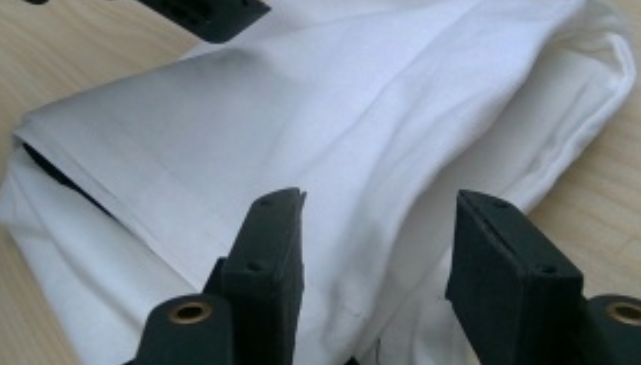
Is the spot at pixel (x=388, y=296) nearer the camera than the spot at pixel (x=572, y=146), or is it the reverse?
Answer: spot at pixel (x=388, y=296)
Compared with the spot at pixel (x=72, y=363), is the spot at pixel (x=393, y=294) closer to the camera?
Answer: yes
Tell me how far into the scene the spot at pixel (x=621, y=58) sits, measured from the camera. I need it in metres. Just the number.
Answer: 0.174
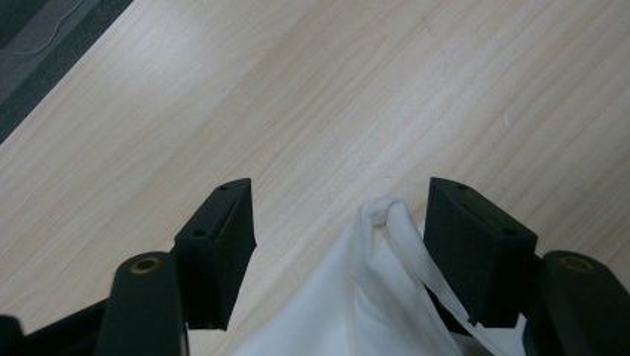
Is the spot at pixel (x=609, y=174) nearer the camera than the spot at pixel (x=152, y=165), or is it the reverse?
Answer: spot at pixel (x=609, y=174)
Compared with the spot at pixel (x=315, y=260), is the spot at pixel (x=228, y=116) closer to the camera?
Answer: no
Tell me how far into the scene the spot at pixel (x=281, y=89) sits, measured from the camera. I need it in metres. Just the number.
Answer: 0.207
